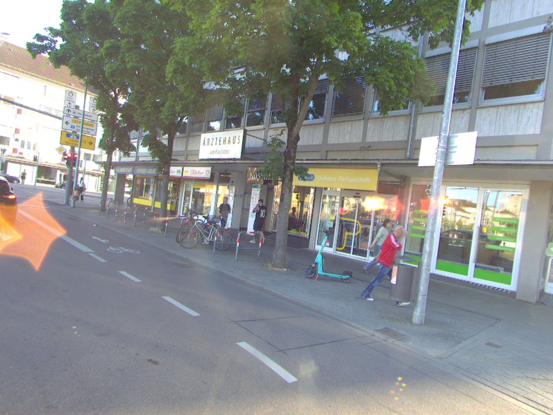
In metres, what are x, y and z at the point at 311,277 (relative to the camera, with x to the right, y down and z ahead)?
(0.87, 1.66, 8.31)

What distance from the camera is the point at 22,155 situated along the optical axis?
182ft

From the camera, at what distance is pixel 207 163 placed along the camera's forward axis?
1623cm

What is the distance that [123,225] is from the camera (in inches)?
575

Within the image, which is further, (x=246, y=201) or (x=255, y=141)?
(x=246, y=201)

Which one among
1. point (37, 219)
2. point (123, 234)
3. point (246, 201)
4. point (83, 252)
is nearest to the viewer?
point (83, 252)

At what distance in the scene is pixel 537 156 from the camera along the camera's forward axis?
886 centimetres

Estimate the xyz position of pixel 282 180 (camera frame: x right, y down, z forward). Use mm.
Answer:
(163, -680, 8931)

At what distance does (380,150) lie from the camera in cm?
1210

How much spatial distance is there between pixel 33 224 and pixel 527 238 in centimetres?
1525

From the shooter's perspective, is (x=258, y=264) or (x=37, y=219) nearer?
(x=258, y=264)

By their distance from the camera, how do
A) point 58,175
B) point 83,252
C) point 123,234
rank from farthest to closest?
point 58,175
point 123,234
point 83,252

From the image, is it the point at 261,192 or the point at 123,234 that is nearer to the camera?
the point at 123,234

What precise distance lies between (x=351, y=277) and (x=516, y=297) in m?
4.53

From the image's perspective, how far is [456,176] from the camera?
971cm

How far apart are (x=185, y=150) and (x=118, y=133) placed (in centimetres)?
391

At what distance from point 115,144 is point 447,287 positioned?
18003 mm

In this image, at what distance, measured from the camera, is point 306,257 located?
1198 cm

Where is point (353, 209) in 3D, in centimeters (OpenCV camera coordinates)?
(349, 6, 1540)

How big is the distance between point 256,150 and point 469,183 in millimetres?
9696

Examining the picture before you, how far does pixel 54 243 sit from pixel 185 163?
924cm

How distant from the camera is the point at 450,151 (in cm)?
576

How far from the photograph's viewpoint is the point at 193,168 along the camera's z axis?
17697 millimetres
